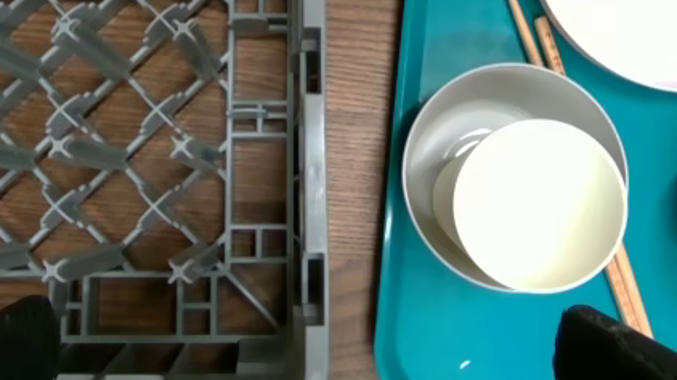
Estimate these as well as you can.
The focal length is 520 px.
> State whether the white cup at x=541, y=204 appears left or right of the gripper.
right
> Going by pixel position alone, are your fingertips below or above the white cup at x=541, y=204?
below
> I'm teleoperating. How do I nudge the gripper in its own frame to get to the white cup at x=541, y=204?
right by 0.105 m / down by 0.056 m / forward by 0.128 m
